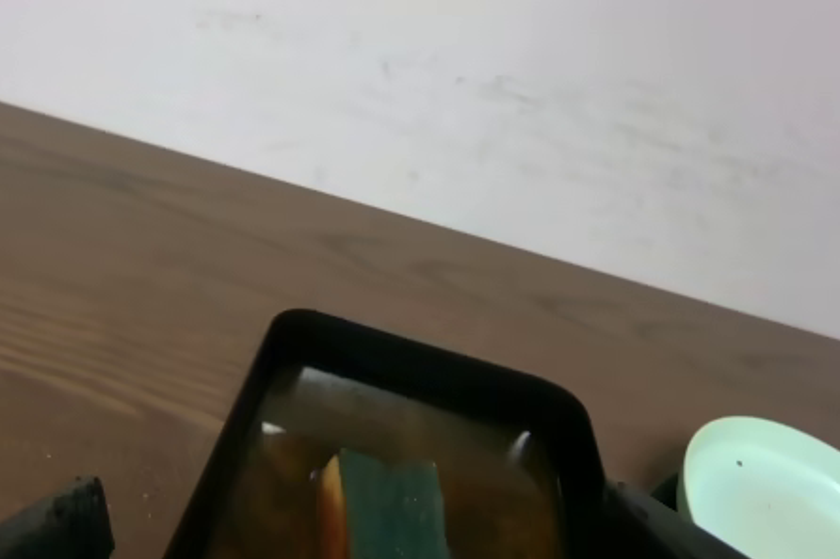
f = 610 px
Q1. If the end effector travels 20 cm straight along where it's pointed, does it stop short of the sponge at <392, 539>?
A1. No

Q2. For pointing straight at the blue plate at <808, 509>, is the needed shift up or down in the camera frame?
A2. Down

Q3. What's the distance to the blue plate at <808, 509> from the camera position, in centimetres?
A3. 36.0 cm

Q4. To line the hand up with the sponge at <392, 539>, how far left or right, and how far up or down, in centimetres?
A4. Right: 1.7 cm, down: 13.3 cm

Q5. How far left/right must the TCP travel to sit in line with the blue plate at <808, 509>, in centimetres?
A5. Right: 27.2 cm

